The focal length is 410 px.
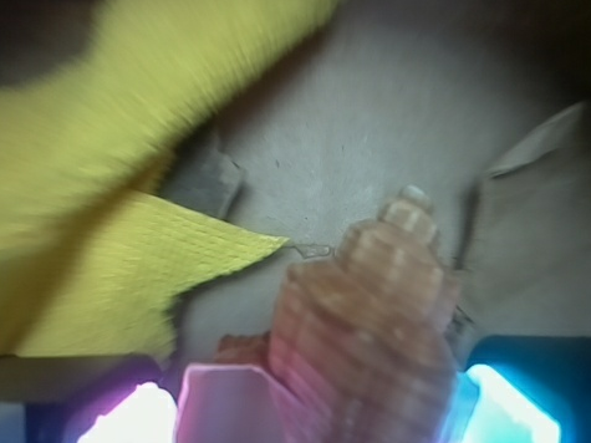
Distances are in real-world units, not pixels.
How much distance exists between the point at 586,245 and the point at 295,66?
0.325 feet

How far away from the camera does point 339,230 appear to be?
0.372 feet

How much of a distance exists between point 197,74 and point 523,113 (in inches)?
3.57

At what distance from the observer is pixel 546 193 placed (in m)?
0.114

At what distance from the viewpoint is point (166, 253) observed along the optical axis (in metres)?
0.103

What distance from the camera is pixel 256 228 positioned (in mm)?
112

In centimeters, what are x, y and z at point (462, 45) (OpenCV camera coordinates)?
(4.7, -5.0, 11.5)

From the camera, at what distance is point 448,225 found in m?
0.115

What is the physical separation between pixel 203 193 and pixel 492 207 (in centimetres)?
8.1

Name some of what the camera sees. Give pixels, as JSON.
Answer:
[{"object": "yellow cloth", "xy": [107, 179]}]

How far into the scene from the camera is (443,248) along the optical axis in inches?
4.52

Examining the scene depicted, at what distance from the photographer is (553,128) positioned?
113mm

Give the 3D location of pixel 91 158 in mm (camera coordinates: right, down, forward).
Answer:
(-46, -14, 92)

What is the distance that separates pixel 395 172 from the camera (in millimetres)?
116

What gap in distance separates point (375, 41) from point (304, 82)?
0.077 feet
